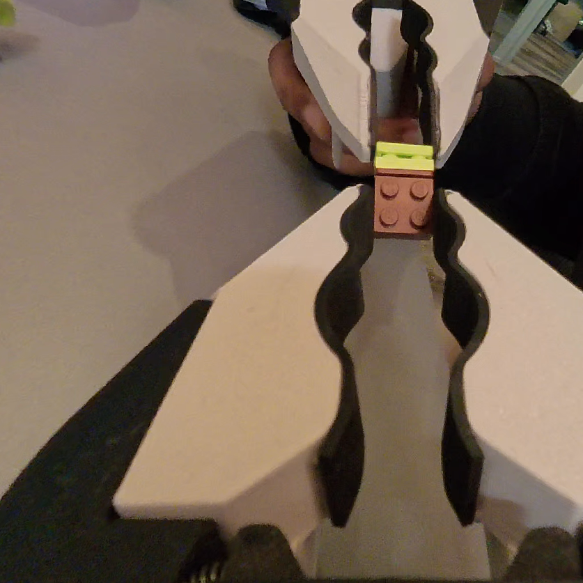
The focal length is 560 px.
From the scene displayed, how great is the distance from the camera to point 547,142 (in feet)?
1.006

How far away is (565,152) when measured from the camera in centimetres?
31.0

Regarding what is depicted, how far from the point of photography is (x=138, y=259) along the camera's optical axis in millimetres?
216

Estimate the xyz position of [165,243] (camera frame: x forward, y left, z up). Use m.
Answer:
(0.226, 0.044, 0.020)

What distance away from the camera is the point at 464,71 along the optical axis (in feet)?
0.538

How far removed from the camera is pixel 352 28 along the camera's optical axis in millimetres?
177

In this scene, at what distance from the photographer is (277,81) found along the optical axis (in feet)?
0.819

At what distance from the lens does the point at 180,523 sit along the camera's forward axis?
0.069 meters

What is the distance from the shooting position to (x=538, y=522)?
0.065 m

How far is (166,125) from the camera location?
27.5cm
